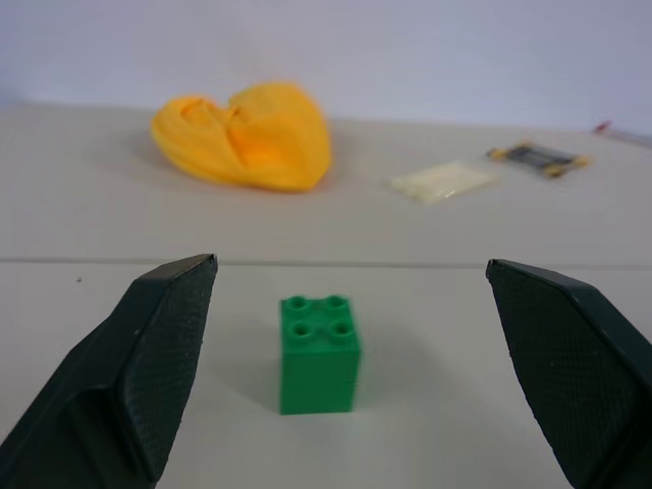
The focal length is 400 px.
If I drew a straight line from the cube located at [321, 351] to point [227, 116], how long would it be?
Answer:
~12.0 inches
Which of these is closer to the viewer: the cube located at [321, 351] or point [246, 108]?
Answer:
The cube located at [321, 351]
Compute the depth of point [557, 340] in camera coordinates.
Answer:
~2.9 inches
